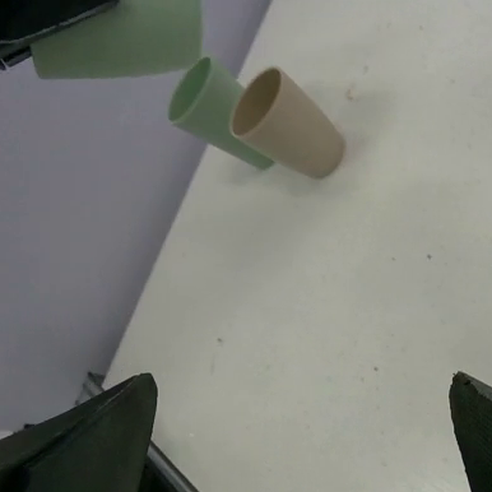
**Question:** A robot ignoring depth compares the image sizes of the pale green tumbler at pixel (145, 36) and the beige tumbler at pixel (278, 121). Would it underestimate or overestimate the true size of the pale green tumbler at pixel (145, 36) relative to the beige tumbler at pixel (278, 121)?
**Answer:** overestimate

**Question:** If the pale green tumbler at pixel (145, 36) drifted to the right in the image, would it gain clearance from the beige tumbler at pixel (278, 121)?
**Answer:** no

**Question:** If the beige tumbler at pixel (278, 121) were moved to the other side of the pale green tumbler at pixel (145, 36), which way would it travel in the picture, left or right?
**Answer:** left

